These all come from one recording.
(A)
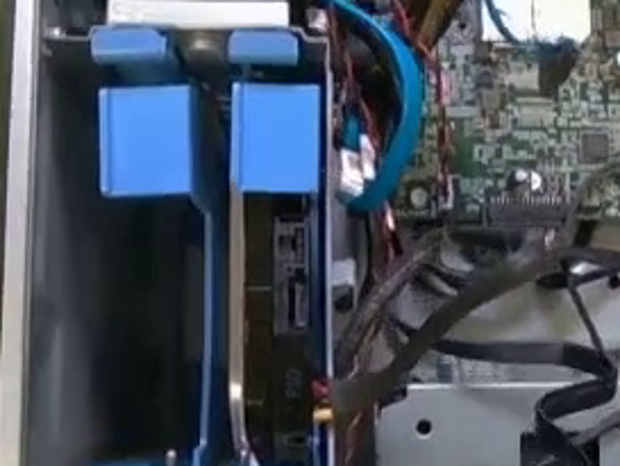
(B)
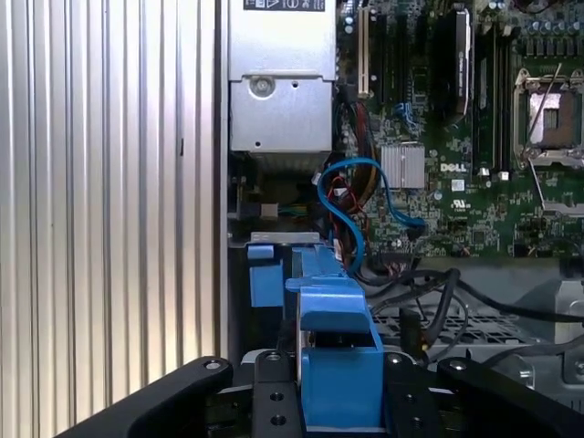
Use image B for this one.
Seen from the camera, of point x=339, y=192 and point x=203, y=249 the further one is point x=203, y=249.
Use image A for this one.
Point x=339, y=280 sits 263 millimeters from the camera.
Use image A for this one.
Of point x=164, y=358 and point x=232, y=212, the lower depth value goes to point x=232, y=212.
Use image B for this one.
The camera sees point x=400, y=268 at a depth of 363 millimeters.
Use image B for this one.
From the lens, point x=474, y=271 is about 382 millimeters away.
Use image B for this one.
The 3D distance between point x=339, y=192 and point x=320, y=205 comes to 27 millimeters.
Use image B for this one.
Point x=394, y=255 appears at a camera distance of 363 millimeters.
